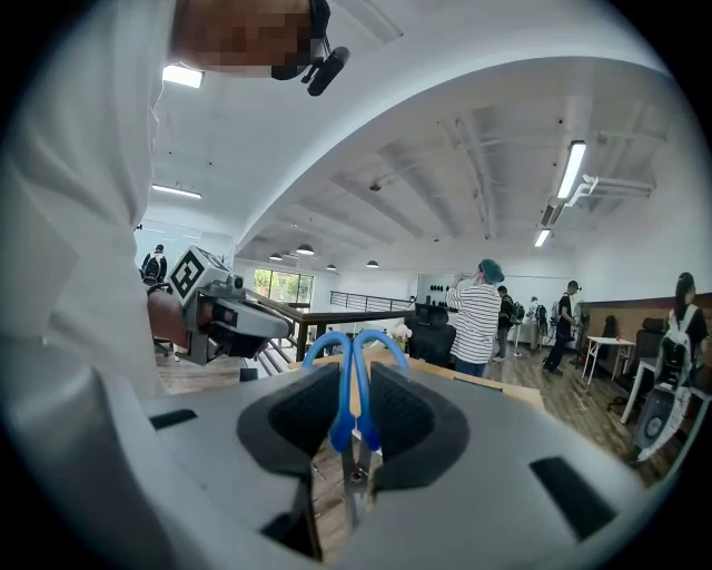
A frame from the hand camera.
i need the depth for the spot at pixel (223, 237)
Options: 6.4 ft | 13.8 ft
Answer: 13.8 ft
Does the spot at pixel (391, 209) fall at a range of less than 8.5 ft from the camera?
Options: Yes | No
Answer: No
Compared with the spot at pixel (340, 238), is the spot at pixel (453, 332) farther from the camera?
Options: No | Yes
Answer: No
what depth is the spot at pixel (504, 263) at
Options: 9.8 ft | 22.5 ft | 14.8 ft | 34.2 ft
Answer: 14.8 ft
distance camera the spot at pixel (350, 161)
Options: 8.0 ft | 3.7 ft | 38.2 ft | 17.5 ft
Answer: 3.7 ft
